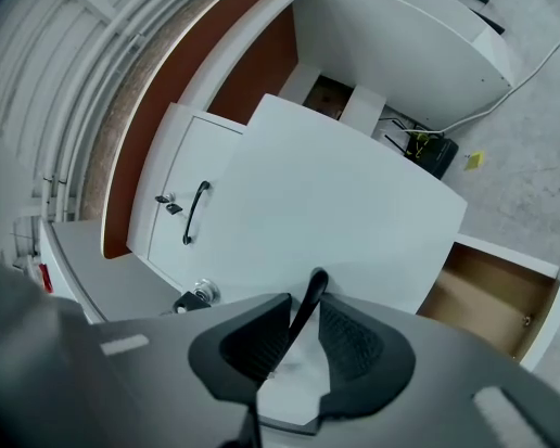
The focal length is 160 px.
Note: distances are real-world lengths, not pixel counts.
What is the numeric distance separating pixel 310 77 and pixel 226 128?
24.71 inches

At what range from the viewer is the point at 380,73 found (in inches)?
15.27

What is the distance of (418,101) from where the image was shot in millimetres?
398

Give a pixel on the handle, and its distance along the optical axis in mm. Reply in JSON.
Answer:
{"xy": [315, 291], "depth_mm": 104}

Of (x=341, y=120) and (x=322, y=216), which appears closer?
(x=322, y=216)

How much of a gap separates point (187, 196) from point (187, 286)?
19.6 cm

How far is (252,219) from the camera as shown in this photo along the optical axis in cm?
11.1

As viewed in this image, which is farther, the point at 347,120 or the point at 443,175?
the point at 347,120

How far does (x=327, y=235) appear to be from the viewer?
0.347 ft

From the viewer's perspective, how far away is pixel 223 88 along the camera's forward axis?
0.30 meters

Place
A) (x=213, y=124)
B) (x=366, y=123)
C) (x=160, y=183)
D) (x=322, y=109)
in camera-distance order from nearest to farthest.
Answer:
(x=213, y=124)
(x=160, y=183)
(x=366, y=123)
(x=322, y=109)

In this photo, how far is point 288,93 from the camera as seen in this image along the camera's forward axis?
1.956 feet

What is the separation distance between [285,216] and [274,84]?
0.68m

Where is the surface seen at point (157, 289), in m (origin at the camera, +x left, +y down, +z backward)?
(0.528, 0.281, -0.615)

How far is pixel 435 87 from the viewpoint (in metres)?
0.28

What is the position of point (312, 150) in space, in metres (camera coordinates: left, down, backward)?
(-0.021, -0.050, -0.101)

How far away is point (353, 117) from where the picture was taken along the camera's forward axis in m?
0.55

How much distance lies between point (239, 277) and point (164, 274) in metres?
0.29
